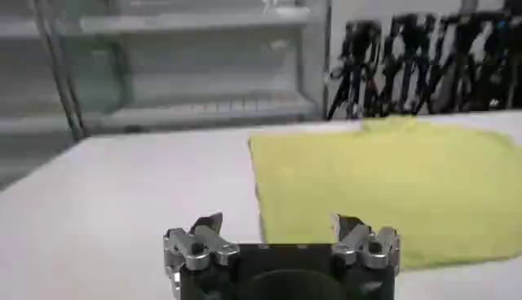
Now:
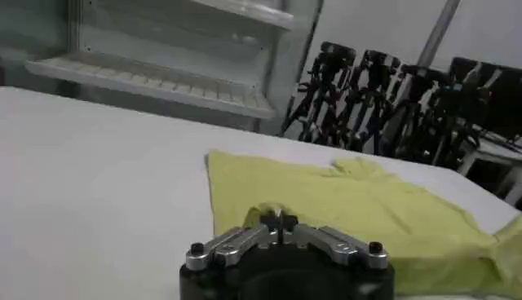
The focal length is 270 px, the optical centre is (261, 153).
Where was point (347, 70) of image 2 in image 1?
[376, 43]
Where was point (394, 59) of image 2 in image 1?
[428, 15]
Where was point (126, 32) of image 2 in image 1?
[167, 71]
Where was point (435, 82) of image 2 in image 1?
[487, 23]
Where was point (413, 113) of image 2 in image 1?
[467, 65]
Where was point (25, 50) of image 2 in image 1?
[99, 109]
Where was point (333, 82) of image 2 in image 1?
[366, 59]
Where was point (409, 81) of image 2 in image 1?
[453, 33]
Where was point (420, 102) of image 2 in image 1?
[471, 50]
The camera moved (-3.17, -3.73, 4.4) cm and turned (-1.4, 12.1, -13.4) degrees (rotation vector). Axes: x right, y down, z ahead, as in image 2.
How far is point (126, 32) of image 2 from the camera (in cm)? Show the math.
Match in image 1: (167, 71)
Lens distortion: small
Corrected for the turn = (167, 71) rotated by (1.4, -12.1, 13.4) degrees = (122, 27)
Parallax in y = 27 − 32 = -5 px, too small to triangulate
Estimated depth ≈ 123.1 cm
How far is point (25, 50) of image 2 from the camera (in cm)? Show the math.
Match in image 1: (99, 109)
Lens distortion: small
Corrected for the turn = (99, 109) rotated by (1.4, -12.1, 13.4) degrees = (27, 44)
Parallax in y = 44 − 50 = -6 px, too small to triangulate
Estimated depth ≈ 92.0 cm
